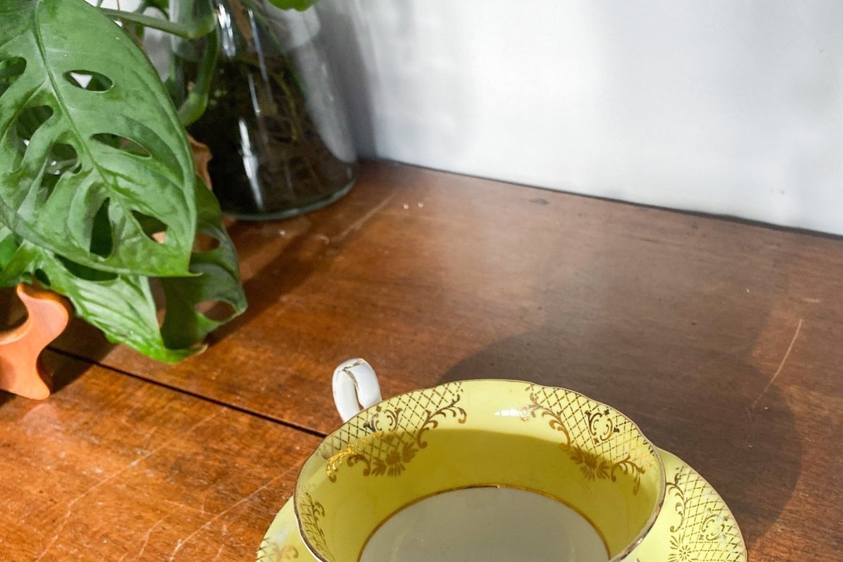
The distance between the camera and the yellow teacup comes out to 39.7 centimetres.
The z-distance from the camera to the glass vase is 55.9 centimetres.
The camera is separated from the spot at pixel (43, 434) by 49.5 centimetres.
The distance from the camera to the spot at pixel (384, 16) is 61.3 centimetres.
